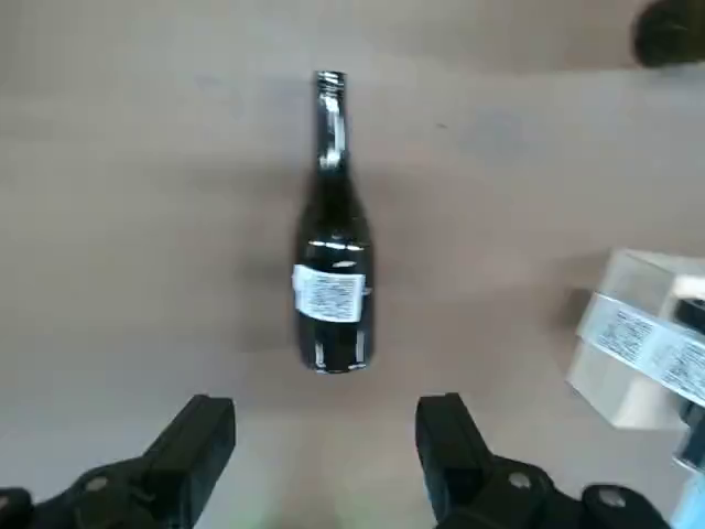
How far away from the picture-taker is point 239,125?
0.425 meters

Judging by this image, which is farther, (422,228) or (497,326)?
(497,326)

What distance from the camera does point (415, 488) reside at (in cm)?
63.4

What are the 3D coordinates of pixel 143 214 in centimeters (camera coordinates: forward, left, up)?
(44.1, 22.1, 5.7)

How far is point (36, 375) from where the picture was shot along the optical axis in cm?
48.3

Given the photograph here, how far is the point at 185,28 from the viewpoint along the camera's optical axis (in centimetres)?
39.0

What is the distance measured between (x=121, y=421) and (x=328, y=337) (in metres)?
0.300

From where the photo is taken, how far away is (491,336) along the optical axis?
0.559 metres

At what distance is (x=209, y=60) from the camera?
1.317 feet

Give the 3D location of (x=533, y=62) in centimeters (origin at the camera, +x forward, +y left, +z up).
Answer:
(44.6, -18.8, 21.8)

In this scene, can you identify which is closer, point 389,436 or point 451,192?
point 451,192

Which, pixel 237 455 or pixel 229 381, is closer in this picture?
pixel 229 381

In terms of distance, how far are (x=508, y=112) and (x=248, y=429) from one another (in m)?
0.494

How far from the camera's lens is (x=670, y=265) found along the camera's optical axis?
493 millimetres

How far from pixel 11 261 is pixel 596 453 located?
82.5 centimetres

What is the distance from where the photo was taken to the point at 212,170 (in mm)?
436

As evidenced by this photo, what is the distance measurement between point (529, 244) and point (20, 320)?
58.6 centimetres
